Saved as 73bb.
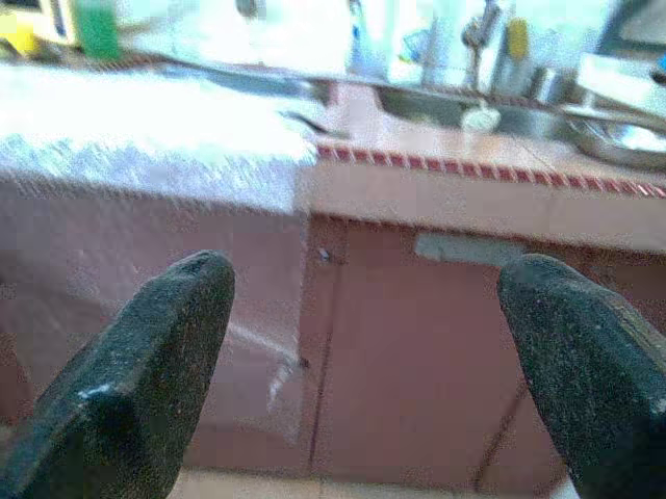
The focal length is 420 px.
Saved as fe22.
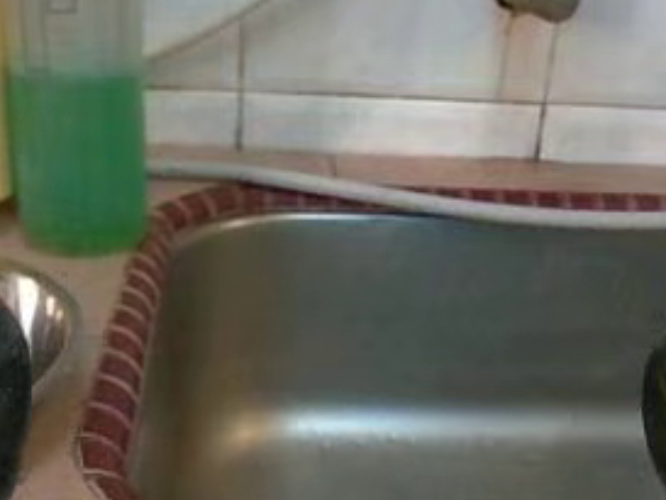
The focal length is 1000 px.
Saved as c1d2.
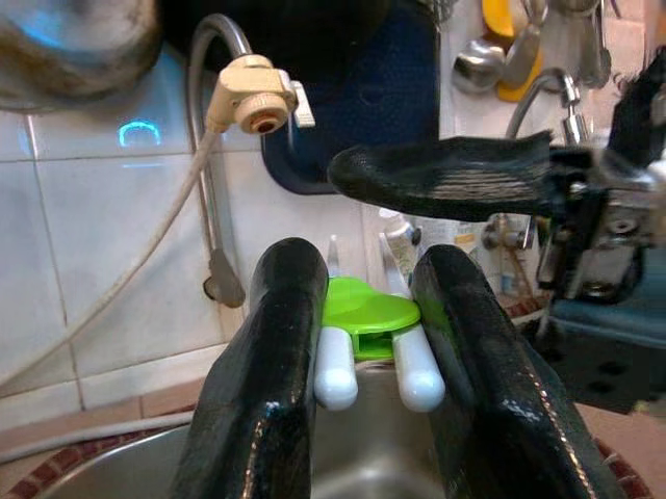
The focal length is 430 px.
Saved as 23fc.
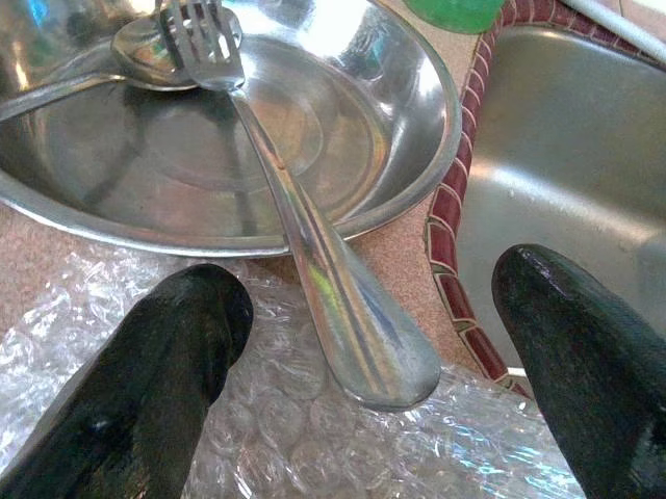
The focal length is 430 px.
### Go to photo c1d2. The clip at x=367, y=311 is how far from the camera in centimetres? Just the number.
9.6

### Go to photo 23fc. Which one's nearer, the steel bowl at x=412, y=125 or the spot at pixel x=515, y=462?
spot at pixel x=515, y=462

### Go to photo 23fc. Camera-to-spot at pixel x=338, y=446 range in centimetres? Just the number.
9.3

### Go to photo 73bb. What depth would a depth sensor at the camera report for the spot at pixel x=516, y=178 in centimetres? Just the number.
44.5

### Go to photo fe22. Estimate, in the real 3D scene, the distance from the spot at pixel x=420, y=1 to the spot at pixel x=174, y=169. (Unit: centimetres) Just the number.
18.1

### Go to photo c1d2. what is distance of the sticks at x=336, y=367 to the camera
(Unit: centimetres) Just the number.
7.5

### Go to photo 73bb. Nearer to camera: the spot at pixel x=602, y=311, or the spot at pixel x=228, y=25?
spot at pixel x=602, y=311

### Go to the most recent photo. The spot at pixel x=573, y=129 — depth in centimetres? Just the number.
35.4

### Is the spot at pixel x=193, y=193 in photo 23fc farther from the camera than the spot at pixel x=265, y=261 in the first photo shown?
No.

